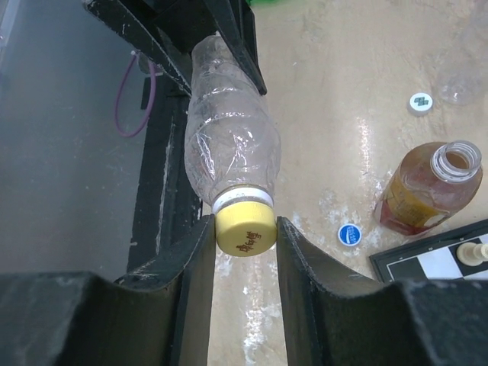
Robot, how far are your fingertips from the white cap at (421, 103)?
A) 37.4 cm
B) 20.7 cm
A
Would the bottle at (232, 144) remain out ahead of the end effector after it moves 2 cm forward?
A) No
B) Yes
B
gripper axis vs the bottle at (232, 144): inside 5 cm?
A) No
B) Yes
B
Project the fingertip-to-blue cap at (349, 235) vector onto the approach axis: how long is it?
A) 20.2 cm
B) 11.4 cm
B
what sideways move puts the gripper in line with the blue cap at (349, 235)?
A) 12.7 cm right
B) 12.7 cm left
A
distance gripper fingertips→the yellow cap at (245, 224), in cm?
1.7 cm
Is the chessboard at (425, 258) to the gripper's left or to its right?
A) right
B) left
A
